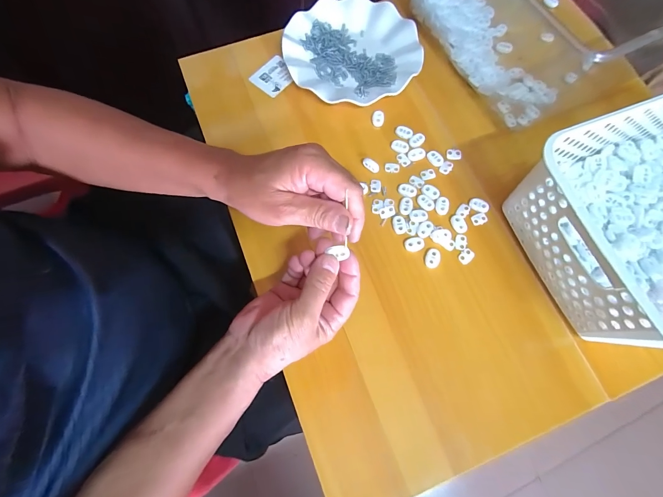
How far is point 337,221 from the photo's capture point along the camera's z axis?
10.21 inches

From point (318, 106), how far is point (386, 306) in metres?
0.28

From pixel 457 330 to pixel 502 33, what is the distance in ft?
1.42

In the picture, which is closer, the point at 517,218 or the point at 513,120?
the point at 517,218

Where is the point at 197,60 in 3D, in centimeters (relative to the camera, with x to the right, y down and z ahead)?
(-31.0, -43.4, 73.6)

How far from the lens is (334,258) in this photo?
0.939ft

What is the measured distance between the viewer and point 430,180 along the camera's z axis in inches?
15.70

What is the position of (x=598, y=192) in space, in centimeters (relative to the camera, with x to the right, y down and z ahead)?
(27.7, -5.8, 33.1)

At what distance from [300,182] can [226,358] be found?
16.0 centimetres

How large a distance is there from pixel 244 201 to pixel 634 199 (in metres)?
0.39

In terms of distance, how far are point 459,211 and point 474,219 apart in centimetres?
2.0

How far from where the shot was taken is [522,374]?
1.088 feet

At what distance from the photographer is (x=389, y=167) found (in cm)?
40.2

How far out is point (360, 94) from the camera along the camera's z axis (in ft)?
1.38

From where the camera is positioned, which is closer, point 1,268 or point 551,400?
point 1,268

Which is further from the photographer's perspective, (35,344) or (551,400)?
(551,400)

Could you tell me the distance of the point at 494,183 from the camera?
401 millimetres

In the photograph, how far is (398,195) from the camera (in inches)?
15.37

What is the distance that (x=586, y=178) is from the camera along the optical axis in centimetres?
33.9

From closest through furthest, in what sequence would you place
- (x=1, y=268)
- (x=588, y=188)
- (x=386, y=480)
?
1. (x=1, y=268)
2. (x=386, y=480)
3. (x=588, y=188)

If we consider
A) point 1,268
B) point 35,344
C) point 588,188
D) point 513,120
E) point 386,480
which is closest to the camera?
point 1,268

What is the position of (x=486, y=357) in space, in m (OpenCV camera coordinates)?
(0.164, 0.115, 0.337)

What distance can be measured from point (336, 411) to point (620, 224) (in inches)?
13.91
